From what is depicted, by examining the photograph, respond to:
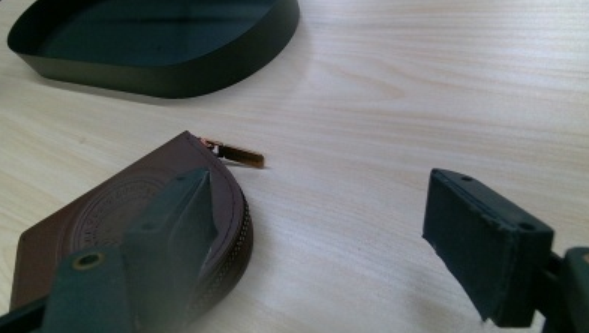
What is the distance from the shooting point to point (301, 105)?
202mm

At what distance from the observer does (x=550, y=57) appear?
7.04 inches

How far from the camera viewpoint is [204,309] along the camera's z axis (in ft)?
0.453

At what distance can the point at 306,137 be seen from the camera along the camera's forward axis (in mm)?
187

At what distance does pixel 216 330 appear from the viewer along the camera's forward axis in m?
0.139

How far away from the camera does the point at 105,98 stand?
0.257m

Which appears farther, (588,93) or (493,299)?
(588,93)

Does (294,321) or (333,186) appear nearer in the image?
(294,321)

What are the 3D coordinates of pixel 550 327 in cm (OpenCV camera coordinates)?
(5.0, 3.1, 6.3)

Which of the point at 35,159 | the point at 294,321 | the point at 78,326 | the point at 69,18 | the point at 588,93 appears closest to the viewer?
the point at 78,326

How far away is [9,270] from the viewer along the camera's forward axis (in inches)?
7.13

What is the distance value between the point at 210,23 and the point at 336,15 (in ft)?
0.361

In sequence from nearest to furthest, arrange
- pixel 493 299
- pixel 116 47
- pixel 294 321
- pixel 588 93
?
1. pixel 493 299
2. pixel 294 321
3. pixel 588 93
4. pixel 116 47

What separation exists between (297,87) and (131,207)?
122 millimetres

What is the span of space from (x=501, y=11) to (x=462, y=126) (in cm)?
9.9

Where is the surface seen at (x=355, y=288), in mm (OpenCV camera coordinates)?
(26, 51, 136)

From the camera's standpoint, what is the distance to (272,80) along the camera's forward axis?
0.222 m

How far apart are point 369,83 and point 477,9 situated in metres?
0.092

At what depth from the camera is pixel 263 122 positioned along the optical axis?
202mm

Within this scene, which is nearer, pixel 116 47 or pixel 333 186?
pixel 333 186

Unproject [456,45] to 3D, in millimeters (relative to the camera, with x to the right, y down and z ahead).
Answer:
(99, -74, 200)

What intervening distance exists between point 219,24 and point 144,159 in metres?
0.157

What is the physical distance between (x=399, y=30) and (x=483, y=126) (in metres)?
0.094
